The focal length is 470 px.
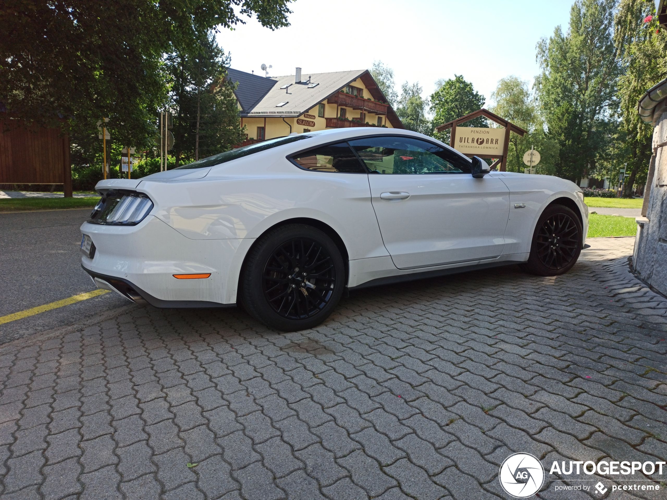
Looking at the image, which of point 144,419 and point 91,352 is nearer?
point 144,419

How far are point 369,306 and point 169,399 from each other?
209 cm

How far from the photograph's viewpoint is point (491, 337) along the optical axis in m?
3.38

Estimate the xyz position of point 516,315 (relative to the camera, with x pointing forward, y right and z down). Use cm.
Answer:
(390, 151, 54)

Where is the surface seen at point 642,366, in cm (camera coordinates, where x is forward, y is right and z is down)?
(291, 190, 72)

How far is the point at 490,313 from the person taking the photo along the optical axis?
12.9ft

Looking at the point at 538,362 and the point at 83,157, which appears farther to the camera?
the point at 83,157

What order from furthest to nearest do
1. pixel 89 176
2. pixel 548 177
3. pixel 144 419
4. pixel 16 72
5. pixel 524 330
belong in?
pixel 89 176 > pixel 16 72 > pixel 548 177 > pixel 524 330 > pixel 144 419

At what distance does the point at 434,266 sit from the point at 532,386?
1673 mm

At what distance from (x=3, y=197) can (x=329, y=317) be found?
56.1ft

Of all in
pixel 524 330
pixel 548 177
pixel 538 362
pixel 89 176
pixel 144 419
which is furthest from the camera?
pixel 89 176

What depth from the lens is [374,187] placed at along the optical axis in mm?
3770

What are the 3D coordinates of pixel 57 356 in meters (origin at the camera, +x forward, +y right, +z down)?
(3.10, -1.81, 0.70)

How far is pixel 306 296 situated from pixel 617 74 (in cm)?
5243

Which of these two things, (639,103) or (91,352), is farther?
(639,103)

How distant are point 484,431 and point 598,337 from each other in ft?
5.65

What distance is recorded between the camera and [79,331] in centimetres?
358

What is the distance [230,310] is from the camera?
410cm

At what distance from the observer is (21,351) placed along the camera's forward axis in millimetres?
3180

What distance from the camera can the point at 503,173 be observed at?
187 inches

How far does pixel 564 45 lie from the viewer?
4519 centimetres

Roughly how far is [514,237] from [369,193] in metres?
1.82

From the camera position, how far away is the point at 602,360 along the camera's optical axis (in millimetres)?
2994
